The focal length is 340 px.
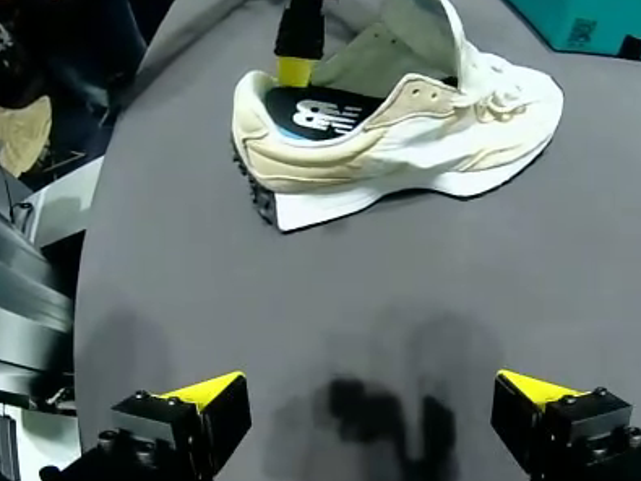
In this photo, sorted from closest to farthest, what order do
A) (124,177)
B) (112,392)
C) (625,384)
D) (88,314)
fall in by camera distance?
(625,384), (112,392), (88,314), (124,177)

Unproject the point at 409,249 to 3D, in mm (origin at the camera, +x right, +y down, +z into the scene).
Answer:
(69, 7, 260)

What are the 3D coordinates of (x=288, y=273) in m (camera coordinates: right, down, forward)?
(-0.026, 0.026, 0.272)

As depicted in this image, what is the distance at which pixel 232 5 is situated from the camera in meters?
0.52

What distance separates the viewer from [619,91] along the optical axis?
0.941ft

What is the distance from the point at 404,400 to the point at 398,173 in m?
0.16

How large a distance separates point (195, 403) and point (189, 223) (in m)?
0.26

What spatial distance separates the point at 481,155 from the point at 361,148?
0.10m

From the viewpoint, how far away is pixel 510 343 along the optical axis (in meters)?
0.21

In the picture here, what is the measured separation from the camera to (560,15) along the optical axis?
0.29 meters

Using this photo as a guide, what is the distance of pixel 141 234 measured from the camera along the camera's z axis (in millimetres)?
323

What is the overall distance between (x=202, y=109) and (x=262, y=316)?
0.27 m

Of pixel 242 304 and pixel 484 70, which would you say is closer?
pixel 484 70

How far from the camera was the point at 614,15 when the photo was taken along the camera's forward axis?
24.9 cm

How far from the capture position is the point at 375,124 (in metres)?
0.20

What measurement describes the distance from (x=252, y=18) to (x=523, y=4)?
42.1 centimetres

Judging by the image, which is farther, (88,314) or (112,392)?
(88,314)

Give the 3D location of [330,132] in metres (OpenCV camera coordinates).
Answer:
(0.005, -0.074, 0.229)

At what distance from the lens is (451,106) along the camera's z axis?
0.651 feet

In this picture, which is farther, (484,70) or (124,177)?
(124,177)

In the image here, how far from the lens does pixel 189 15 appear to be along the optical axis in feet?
1.78

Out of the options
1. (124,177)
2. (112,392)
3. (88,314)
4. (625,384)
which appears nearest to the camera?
(625,384)
